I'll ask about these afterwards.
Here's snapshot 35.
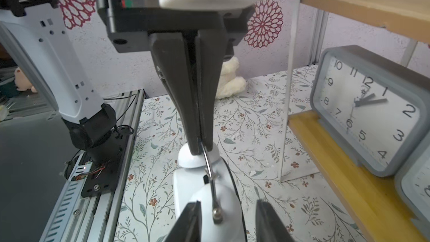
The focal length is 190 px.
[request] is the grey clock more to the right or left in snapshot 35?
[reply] Right.
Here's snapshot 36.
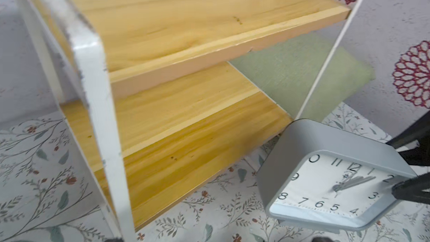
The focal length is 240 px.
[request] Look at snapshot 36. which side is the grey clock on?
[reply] Right.
